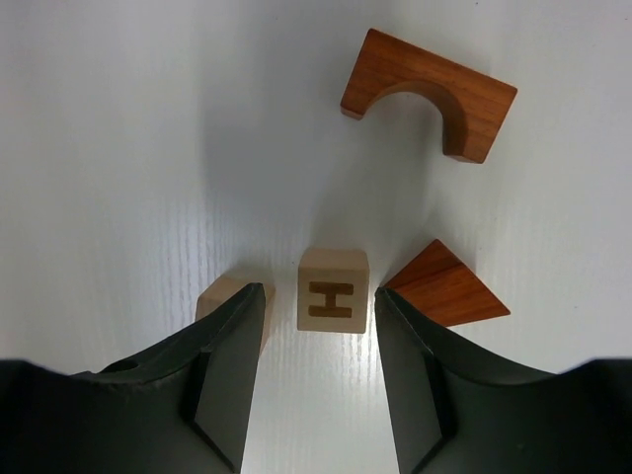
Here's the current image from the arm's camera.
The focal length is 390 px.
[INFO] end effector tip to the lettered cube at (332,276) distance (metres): 0.015
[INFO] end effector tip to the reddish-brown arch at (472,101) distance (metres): 0.093
